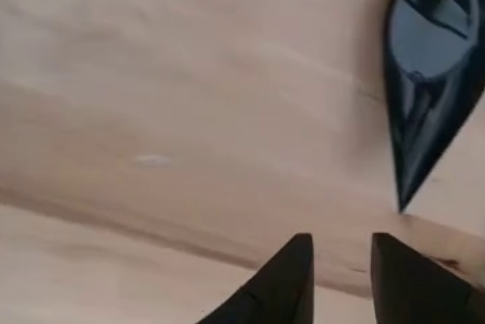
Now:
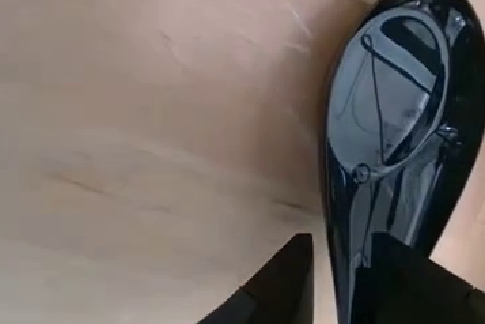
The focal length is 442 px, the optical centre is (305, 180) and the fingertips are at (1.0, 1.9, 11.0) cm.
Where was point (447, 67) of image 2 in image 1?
[474, 3]
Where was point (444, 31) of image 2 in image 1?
out of view
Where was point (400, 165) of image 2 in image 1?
[443, 72]
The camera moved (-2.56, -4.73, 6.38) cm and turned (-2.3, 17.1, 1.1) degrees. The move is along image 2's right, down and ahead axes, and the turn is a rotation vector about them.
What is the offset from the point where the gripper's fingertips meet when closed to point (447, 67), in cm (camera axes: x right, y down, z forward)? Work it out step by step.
Match in image 1: (474, 3)
Lens distortion: small
Without the rotation = (474, 3) rotated by (2.3, -17.1, -1.1) degrees = (333, -8)
Parallax in x = 333 - 447 = -114 px
Pixels from centre = 333 - 305 = 28 px
Depth = (focal length · move right - pixels from centre · move ahead) / parallax = (442 · (-2.56) - 28 · 6.38) / (-114) = (-1131.52 - 178.64) / (-114) = -1310.16 / (-114) = 11.5 cm
Right of the camera = (x - centre x) · depth / focal length = (447 - 305) · 11.5 / 442 = 3.7 cm
Down from the camera = (y - centre y) · depth / focal length = (67 - 180) · 11.5 / 442 = -2.9 cm
Offset = (right, down, depth) - fingertips = (3.7, -2.9, 11.5) - (1.0, 1.9, 11.0) = (2.7, -4.8, 0.5) cm
If I closed now, would that point be between the fingertips? no
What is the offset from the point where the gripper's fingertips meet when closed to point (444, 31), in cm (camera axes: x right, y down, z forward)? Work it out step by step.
Match in image 1: out of view, so can't triangulate
Estimated depth ≈ 10.9 cm
Right of the camera = (x - centre x) · depth / focal length = (444 - 305) · 10.9 / 442 = 3.4 cm
Down from the camera = (y - centre y) · depth / focal length = (31 - 180) · 10.9 / 442 = -3.7 cm
Offset = (right, down, depth) - fingertips = (3.4, -3.7, 10.9) - (1.0, 1.9, 11.0) = (2.4, -5.6, -0.1) cm
If I closed now, would that point be between the fingertips? no
